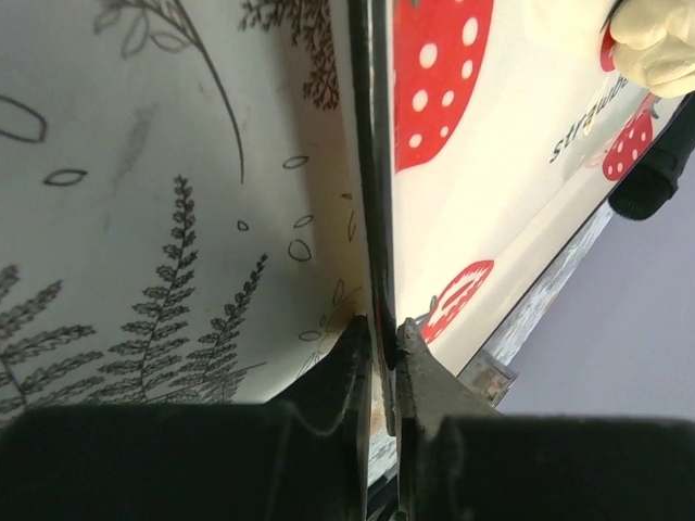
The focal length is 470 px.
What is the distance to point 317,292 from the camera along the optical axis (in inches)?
4.70

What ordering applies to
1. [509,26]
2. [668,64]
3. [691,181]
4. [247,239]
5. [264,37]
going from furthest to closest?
[691,181], [668,64], [509,26], [247,239], [264,37]

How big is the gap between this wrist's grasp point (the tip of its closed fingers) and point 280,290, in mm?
52

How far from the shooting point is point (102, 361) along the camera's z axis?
0.079 metres

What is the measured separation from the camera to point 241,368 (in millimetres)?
113

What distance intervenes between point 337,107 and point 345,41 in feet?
0.049

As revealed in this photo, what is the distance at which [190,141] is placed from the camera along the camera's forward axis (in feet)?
0.220

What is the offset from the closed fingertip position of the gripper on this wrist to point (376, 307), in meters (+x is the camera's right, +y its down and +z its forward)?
(-0.004, -0.008, -0.032)

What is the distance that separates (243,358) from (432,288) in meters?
0.089

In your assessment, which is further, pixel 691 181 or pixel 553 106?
pixel 691 181

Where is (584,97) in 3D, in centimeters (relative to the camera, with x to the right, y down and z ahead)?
(9.7, -6.7, 18.2)

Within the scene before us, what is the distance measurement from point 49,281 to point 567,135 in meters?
0.199

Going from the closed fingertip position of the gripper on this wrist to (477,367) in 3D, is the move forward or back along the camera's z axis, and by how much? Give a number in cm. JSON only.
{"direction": "forward", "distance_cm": 22.6}

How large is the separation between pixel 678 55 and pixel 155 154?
0.168m

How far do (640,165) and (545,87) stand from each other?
27.4 cm

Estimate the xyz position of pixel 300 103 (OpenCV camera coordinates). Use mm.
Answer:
(-8, -26, 78)

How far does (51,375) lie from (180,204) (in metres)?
0.032

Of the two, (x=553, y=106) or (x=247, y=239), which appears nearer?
(x=247, y=239)

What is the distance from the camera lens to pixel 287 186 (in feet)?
0.286

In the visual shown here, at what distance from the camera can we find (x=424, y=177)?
120 millimetres

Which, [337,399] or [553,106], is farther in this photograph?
[553,106]

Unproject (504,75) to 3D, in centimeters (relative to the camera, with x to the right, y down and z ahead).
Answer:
(4.2, -4.9, 12.1)

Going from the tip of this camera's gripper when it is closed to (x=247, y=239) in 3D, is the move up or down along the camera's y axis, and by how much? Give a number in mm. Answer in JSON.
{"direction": "up", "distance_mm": 24}

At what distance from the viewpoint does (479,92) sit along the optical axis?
11.6cm

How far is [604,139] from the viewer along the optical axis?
25.5 cm

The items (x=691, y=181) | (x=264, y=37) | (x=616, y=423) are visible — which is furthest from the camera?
(x=691, y=181)

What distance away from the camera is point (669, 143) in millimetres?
359
